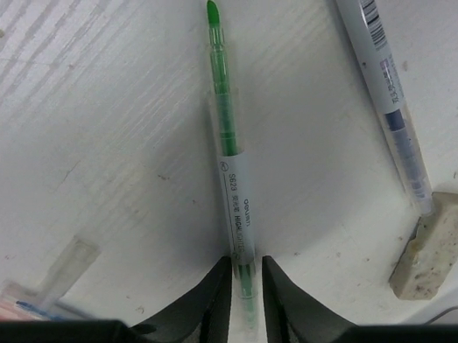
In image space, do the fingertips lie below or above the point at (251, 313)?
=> In the picture, the fingertips are above the point at (251, 313).
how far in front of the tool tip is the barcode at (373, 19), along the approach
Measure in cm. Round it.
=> 3 centimeters.
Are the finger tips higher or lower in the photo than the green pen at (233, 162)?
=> The finger tips are lower in the photo.
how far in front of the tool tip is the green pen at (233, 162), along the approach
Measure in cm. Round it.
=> 1 centimeter.
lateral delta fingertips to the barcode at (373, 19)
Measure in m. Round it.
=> Right 0.04 meters.
